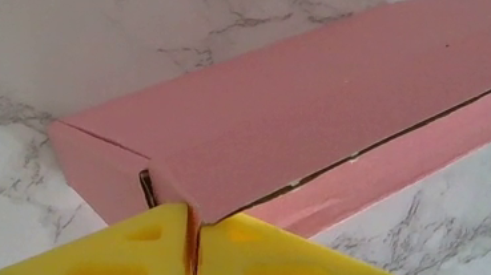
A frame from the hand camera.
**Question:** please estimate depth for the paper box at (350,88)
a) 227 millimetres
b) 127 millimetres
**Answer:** b

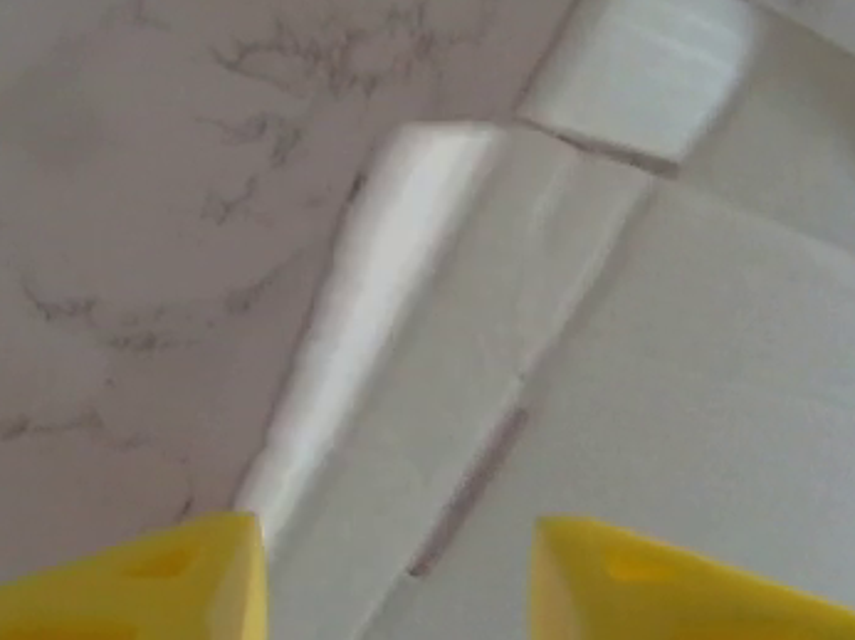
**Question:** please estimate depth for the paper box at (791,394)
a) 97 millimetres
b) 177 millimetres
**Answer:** b

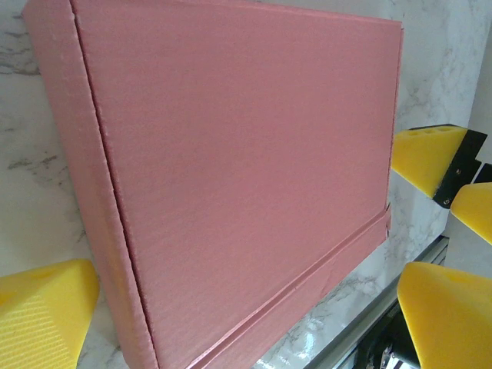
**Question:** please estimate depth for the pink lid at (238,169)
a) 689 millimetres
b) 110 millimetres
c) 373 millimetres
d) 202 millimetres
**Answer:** b

